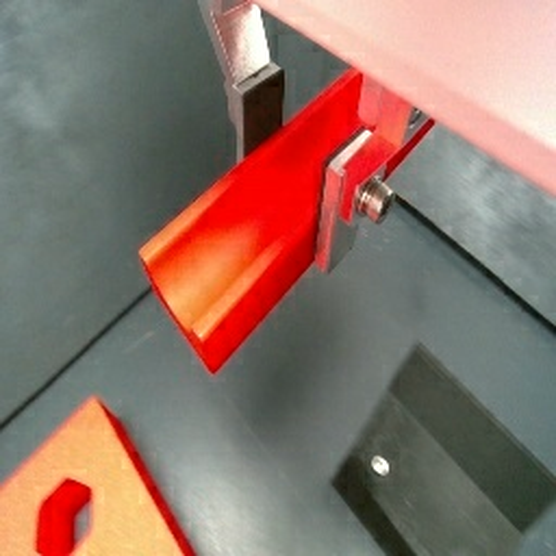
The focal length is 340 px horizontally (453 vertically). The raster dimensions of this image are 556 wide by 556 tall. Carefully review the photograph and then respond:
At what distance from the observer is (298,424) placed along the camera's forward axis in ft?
0.930

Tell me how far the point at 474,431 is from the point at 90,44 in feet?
1.268

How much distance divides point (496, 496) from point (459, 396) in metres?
0.060

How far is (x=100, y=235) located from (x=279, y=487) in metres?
0.221

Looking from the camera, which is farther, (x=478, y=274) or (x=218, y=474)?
(x=478, y=274)

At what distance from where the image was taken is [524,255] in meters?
0.324

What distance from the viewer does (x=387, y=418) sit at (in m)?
0.280

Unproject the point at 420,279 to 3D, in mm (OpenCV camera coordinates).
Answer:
(151, -1, 344)

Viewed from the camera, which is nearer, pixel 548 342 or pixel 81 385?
pixel 81 385

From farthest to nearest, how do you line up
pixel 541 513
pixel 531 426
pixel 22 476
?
pixel 531 426 → pixel 541 513 → pixel 22 476

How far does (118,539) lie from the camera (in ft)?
0.669

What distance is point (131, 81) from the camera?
0.300m

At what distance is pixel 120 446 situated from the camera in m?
0.227

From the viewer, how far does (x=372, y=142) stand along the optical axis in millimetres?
107

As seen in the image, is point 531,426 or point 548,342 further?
point 548,342

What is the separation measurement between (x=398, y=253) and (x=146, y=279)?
0.839 feet

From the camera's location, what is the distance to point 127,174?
1.006ft

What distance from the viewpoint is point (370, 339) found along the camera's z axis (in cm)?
31.6

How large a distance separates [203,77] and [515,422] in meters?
0.369

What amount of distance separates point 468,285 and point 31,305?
0.402 meters

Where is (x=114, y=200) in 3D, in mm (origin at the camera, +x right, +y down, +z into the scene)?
(-141, -53, 303)

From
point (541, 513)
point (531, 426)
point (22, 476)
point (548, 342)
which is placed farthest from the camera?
point (548, 342)

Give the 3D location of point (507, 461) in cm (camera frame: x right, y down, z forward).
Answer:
(17.3, 10.0, 24.7)
